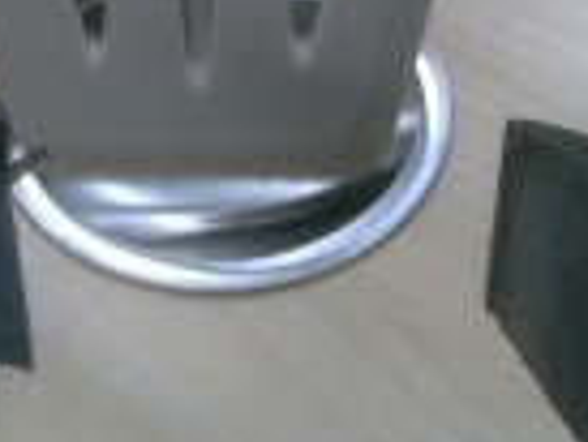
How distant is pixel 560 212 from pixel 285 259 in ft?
0.586

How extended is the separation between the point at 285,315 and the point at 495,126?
95mm

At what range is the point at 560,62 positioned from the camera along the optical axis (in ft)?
1.049

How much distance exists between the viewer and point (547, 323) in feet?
0.316

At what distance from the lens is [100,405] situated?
9.66 inches

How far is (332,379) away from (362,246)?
0.132 feet

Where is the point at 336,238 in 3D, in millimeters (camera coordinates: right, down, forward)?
(11, 4, 273)

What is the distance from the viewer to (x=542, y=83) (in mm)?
314

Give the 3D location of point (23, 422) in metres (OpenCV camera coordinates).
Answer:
(-0.070, 0.052, 0.241)

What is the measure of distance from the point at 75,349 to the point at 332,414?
7.0cm

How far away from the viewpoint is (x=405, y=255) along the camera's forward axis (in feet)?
0.904

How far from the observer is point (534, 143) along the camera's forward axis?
0.323ft

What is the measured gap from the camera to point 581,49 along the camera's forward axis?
0.323 meters

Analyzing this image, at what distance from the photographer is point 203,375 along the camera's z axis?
252 mm

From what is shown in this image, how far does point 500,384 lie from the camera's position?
0.840 feet

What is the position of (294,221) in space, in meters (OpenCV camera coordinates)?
(-0.001, 0.000, 0.275)
